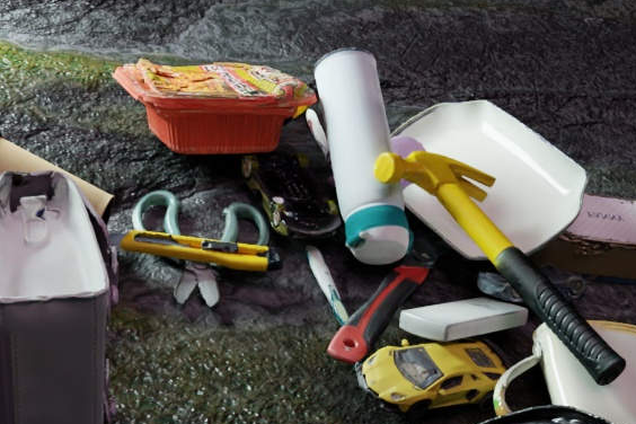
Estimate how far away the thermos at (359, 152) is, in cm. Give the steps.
Edges: (340, 49), (383, 264)
Actual size across the view ≈ 22.3 cm
Apparent size = √((383 - 340)² + (264 - 49)²) = 219 px
Focal length ≈ 1030 px
Distance from the camera = focal length · actual size / apparent size = 1030 · 22.3 / 219 = 104.9 cm
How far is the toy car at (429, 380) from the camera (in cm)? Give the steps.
Edges: (356, 373), (504, 371)
Actual size across the view ≈ 13.2 cm
Apparent size = √((504 - 356)² + (373 - 371)²) = 148 px
Distance from the camera = focal length · actual size / apparent size = 1030 · 13.2 / 148 = 91.9 cm
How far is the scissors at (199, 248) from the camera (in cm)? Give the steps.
Edges: (122, 248), (270, 248)
Actual size across the view ≈ 14.4 cm
Apparent size = 270 - 122 = 148 px
Distance from the camera = focal length · actual size / apparent size = 1030 · 14.4 / 148 = 100.2 cm
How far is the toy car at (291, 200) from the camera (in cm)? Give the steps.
Edges: (267, 153), (318, 238)
Actual size across the view ≈ 10.3 cm
Apparent size = √((318 - 267)² + (238 - 153)²) = 99 px
Distance from the camera = focal length · actual size / apparent size = 1030 · 10.3 / 99 = 107.2 cm
